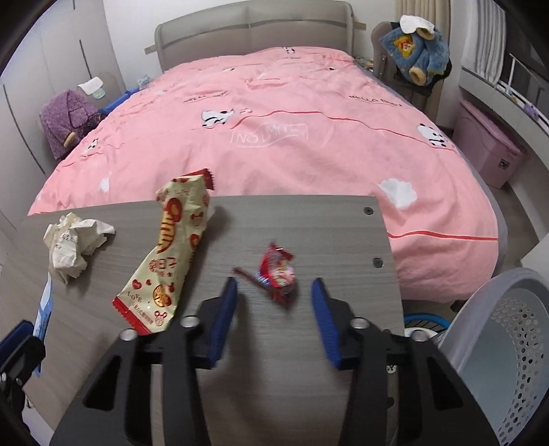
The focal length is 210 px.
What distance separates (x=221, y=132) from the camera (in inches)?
15.07

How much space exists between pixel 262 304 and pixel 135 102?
4.025 ft

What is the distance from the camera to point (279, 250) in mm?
137

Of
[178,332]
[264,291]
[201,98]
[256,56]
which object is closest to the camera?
[178,332]

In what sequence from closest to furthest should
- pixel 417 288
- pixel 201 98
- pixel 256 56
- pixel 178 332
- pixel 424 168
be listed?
pixel 178 332 → pixel 417 288 → pixel 424 168 → pixel 201 98 → pixel 256 56

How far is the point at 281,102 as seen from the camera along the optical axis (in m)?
0.39

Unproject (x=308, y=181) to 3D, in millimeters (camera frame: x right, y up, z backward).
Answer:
(47, 68, -289)

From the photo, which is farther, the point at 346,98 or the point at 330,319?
the point at 346,98

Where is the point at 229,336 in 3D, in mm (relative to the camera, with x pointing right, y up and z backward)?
(-28, -65, -115)

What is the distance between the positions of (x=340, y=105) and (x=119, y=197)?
49.2 cm

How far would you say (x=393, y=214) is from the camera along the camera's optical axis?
0.27m

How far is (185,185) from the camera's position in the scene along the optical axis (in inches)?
5.13

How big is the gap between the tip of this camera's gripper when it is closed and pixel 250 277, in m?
0.02

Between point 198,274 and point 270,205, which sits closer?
point 198,274

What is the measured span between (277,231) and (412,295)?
28.0cm

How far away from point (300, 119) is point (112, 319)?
38.9cm

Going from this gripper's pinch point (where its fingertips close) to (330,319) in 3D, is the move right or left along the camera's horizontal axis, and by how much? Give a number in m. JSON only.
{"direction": "right", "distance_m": 0.022}

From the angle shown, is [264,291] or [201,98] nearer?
[264,291]

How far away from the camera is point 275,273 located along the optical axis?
0.12 m

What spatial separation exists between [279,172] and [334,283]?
211mm

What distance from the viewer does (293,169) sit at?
0.984 feet

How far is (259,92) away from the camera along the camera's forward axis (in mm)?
503

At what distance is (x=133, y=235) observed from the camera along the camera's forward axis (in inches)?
6.48

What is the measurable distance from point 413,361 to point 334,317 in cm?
3.9

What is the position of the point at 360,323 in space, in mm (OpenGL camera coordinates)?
(34, -38, -74)

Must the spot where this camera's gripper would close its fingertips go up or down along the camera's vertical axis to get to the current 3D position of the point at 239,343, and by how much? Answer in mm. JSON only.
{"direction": "down", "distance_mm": 32}

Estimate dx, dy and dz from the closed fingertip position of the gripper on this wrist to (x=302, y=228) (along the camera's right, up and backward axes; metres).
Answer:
(0.019, 0.038, -0.026)
